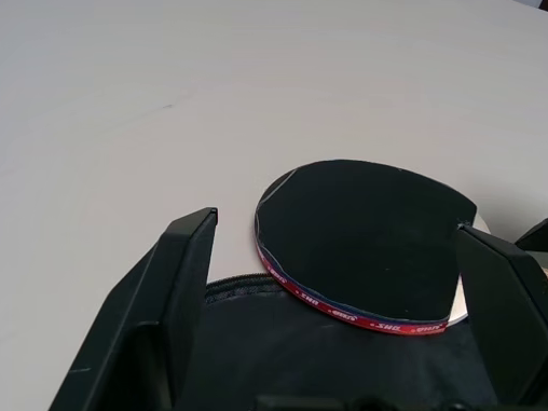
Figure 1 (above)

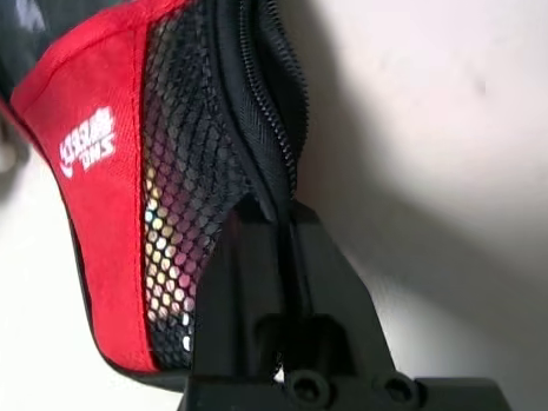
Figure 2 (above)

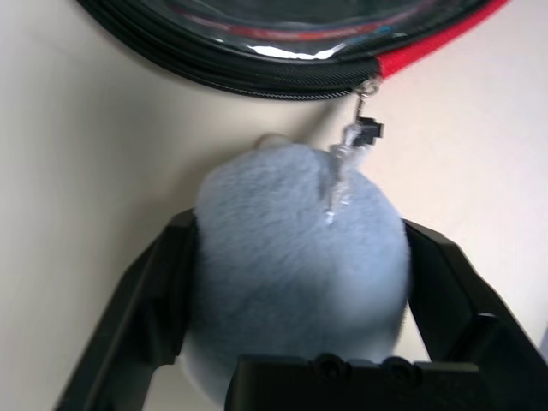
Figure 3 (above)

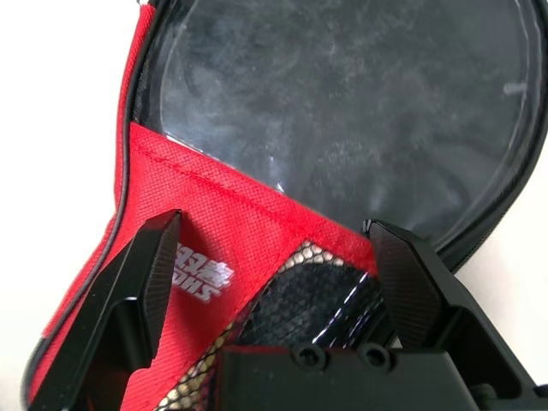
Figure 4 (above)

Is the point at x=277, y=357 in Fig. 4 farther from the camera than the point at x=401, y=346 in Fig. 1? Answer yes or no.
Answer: No.
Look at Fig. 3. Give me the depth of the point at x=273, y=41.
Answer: 12.8 cm.
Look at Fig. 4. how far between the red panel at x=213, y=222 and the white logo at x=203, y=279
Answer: 2.3 cm.
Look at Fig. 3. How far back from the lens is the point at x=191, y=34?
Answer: 12.5 cm.
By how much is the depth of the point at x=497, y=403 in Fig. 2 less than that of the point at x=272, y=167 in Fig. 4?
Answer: 7.1 cm.
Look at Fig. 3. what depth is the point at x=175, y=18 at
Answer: 12.3 cm.
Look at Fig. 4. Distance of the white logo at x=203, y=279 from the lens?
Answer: 13.4 cm.
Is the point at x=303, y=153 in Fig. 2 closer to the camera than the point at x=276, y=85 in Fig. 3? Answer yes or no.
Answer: No.
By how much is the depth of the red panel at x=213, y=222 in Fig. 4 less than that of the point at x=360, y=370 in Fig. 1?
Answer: 7.9 cm.
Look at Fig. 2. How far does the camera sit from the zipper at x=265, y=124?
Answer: 12.1 cm.
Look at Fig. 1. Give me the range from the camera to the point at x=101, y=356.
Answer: 7.4 cm.
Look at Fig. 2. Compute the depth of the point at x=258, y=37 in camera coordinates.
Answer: 12.8 cm.
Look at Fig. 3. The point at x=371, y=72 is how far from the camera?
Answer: 13.5 cm.
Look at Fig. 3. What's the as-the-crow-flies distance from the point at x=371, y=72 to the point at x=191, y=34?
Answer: 7.1 cm.
